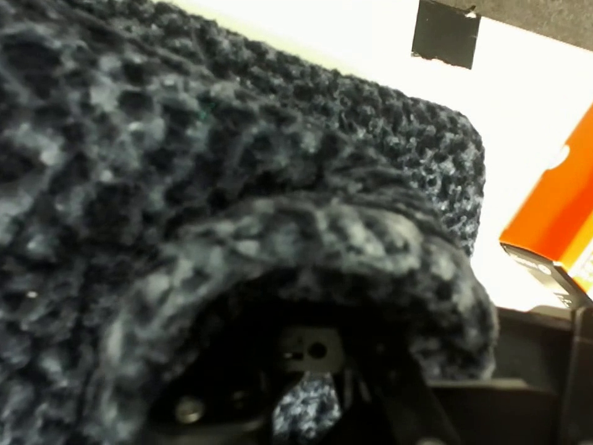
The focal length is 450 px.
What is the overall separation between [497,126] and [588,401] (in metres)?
0.27

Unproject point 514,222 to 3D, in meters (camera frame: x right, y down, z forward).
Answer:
(0.160, 0.000, 0.326)

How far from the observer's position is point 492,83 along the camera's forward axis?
30.7 centimetres

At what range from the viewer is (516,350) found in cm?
10.0

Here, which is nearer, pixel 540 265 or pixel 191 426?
pixel 191 426

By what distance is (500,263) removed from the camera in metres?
0.34

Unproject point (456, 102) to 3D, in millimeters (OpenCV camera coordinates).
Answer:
(108, -81, 302)

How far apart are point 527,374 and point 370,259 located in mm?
42

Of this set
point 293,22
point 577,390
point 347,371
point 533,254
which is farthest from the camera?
point 533,254

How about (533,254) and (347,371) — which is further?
(533,254)

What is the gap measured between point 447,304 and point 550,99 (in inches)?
11.01

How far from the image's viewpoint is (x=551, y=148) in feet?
1.09

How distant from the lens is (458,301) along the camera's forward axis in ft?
0.37

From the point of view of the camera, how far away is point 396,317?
118 millimetres

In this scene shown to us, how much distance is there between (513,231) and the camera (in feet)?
1.06

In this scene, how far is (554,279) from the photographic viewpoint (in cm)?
31.4

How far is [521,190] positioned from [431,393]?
0.29 m

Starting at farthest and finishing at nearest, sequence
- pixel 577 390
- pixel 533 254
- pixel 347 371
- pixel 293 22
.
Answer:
1. pixel 533 254
2. pixel 293 22
3. pixel 347 371
4. pixel 577 390

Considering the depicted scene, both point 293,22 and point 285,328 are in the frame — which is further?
point 293,22

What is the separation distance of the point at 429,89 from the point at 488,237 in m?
0.12

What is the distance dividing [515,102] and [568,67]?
0.05 metres

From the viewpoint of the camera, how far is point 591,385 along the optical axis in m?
0.08

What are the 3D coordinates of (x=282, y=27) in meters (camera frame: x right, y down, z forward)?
(-0.008, -0.110, 0.257)
